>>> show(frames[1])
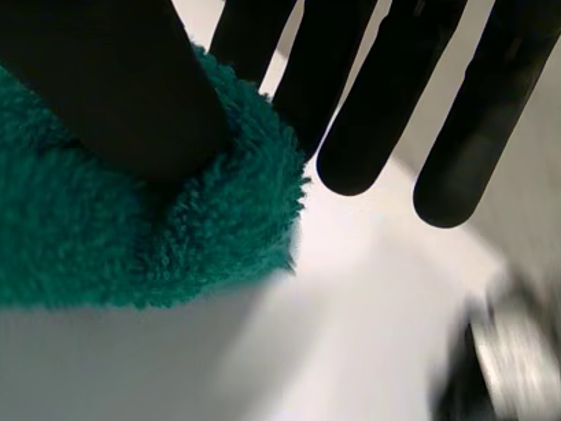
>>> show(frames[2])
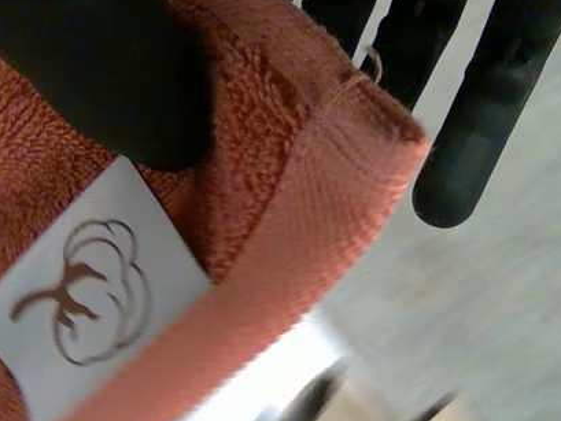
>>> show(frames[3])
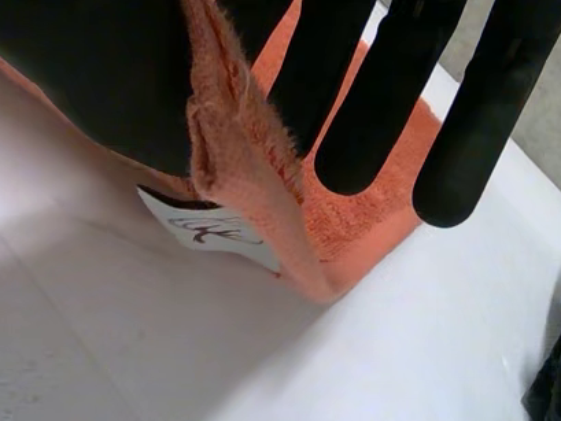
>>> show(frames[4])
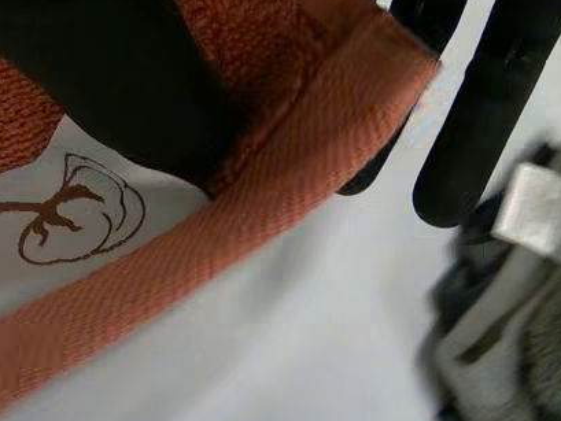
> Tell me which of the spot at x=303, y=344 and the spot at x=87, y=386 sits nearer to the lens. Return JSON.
{"value": "spot at x=87, y=386"}
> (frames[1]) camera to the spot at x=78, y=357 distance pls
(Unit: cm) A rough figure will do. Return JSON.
{"value_cm": 19}
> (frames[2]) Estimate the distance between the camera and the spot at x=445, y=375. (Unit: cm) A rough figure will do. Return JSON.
{"value_cm": 62}
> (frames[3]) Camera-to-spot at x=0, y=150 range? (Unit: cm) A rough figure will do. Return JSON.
{"value_cm": 17}
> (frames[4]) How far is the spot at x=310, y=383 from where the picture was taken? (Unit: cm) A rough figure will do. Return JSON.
{"value_cm": 20}
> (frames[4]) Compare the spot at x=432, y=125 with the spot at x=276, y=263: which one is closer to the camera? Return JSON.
{"value": "spot at x=276, y=263"}
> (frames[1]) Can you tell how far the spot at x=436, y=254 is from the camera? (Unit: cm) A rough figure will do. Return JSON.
{"value_cm": 49}
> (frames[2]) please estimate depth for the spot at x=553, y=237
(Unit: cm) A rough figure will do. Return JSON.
{"value_cm": 55}
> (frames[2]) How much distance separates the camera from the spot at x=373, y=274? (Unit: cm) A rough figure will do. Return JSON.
{"value_cm": 62}
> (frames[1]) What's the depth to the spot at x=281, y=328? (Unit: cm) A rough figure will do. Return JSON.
{"value_cm": 27}
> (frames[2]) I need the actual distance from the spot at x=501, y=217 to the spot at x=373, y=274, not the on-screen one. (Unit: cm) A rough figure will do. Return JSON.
{"value_cm": 15}
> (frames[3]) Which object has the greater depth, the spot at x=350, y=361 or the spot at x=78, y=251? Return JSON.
{"value": "spot at x=350, y=361"}
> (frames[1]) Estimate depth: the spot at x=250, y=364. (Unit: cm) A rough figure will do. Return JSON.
{"value_cm": 24}
